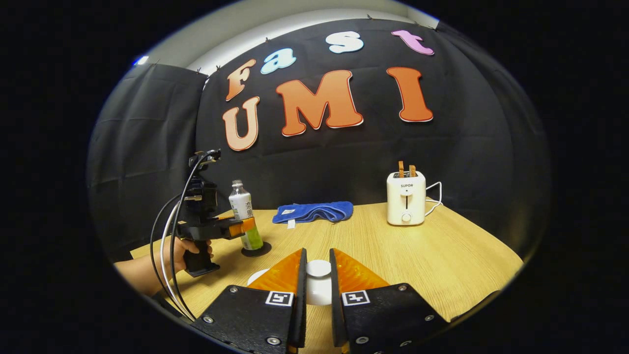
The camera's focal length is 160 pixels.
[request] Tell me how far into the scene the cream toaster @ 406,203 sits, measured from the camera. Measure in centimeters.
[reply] Maybe 38.1 cm.
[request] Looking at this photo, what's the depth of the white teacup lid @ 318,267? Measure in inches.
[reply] It's about 4.6 in away.
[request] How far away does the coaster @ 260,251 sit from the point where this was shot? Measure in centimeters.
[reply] It's 37.2 cm away.
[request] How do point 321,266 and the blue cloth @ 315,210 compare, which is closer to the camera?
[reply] It's point 321,266.
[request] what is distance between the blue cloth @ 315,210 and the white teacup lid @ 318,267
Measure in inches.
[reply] Around 18.7 in, point to point.
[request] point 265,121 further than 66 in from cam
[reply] no
